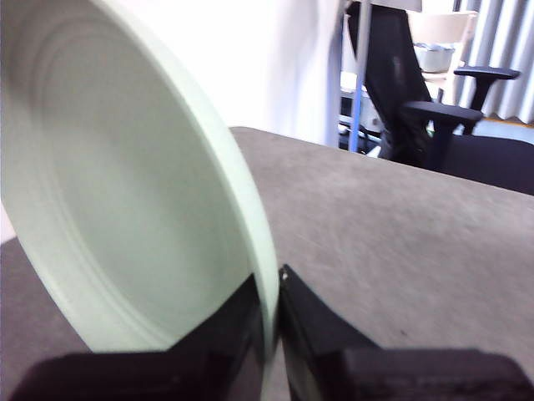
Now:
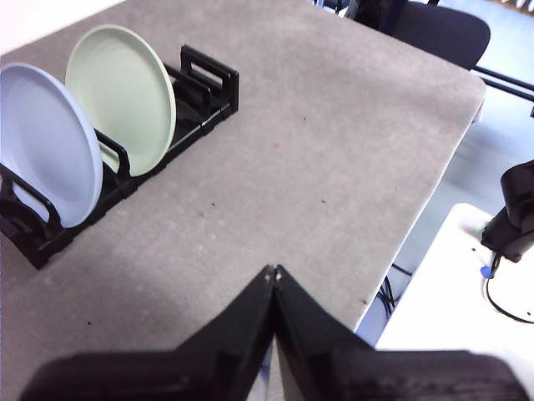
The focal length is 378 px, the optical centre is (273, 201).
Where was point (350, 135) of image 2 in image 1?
hidden
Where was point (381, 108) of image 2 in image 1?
[517, 292]
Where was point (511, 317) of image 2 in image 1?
out of view
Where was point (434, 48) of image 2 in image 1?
[493, 179]
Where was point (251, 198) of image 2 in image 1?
out of view
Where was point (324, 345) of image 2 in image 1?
on the gripper
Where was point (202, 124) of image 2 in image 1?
hidden
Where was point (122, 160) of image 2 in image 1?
out of view
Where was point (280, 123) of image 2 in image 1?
hidden
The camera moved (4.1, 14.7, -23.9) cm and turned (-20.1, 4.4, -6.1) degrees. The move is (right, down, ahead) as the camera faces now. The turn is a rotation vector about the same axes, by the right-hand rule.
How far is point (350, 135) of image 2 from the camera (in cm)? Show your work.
Match in image 1: hidden, so can't triangulate
Depth by eye ~ 66.5 cm
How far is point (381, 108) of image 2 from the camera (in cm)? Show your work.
Match in image 1: (517, 292)
Lens distortion: small
Without the rotation = (517, 292) rotated by (20.1, -4.4, 6.1) degrees = (468, 179)
Shift in x = 468 - 381 = 87 px
Pixels from centre = 468 - 273 = 195 px
Depth = (focal length * move right - pixels from centre * move ahead) / shift = (378 * 4.1 - 195 * (-23.9)) / 87 = (1549.8 - (-4660.5)) / 87 = 6210.3 / 87 = 71.4 cm
